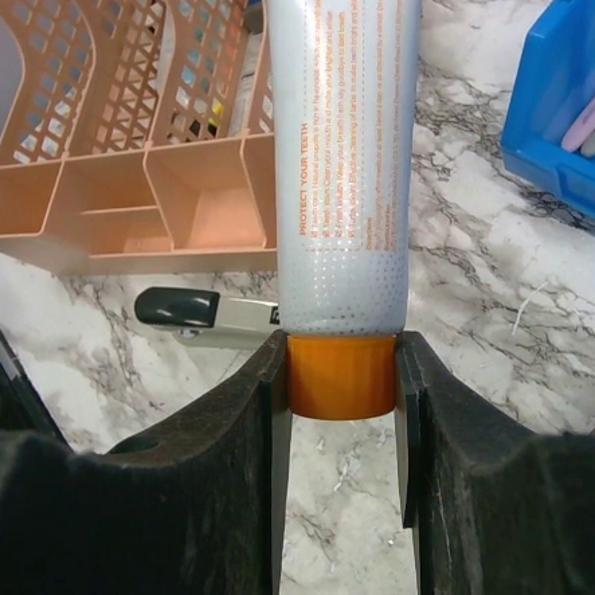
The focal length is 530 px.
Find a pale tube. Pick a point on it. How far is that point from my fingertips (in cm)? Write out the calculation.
Where the fingertips would meet: pixel (346, 340), depth ≈ 14.9 cm
Pale tube: pixel (343, 10), depth ≈ 12.1 cm
Forward = object depth - fingertip depth = 12.1 - 14.9 = -2.8 cm
Right of the fingertips ≈ 0.1 cm
Down from the fingertips ≈ -7.9 cm
Straight-line distance = sqrt(forward^2 + right^2 + down^2) = sqrt((-2.8)^2 + 0.1^2 + (-7.9)^2) = 8.4 cm
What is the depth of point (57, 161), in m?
0.399
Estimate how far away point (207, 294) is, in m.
0.359
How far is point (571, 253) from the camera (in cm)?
34.2
